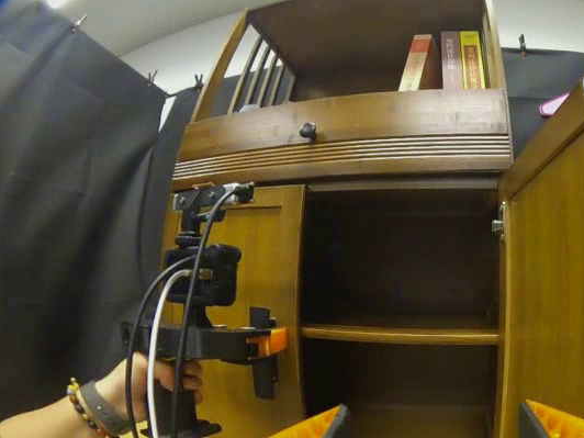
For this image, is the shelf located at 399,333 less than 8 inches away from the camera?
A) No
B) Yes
A

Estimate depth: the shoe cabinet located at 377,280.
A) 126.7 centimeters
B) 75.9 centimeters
B

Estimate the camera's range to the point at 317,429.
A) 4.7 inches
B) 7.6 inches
A

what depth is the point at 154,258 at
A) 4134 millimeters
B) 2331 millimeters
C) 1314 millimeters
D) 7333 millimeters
C

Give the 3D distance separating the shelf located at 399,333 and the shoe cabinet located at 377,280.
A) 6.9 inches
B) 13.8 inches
B

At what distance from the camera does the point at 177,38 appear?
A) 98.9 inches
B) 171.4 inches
A

